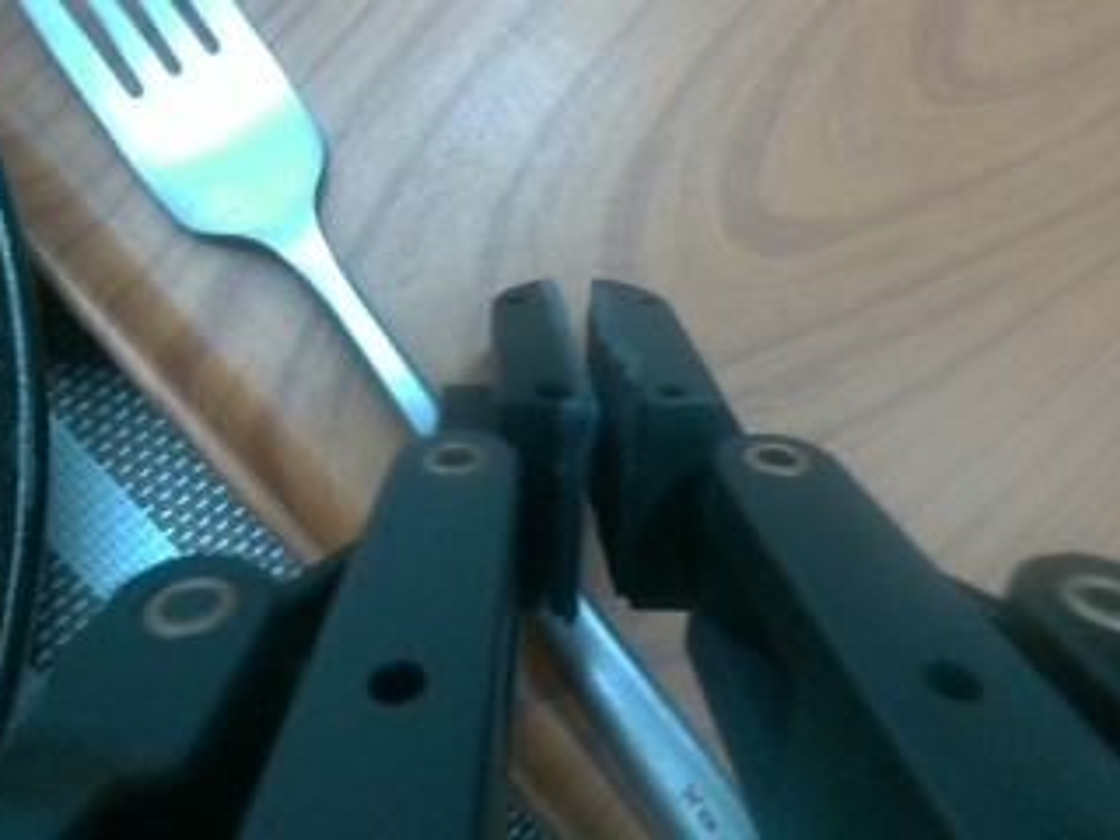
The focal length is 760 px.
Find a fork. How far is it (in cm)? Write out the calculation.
Location: (225, 148)
Endpoints: (201, 233), (324, 147)
Span in the image = sqrt((324 - 201)^2 + (233 - 147)^2) = 150 px
Physical span: about 2.0 cm
Distance = focal length * physical span / span in the image = 760 * 2.0 / 150 = 10.1 cm
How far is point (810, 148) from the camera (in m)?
0.121
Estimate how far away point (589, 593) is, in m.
0.108
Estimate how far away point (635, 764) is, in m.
0.107
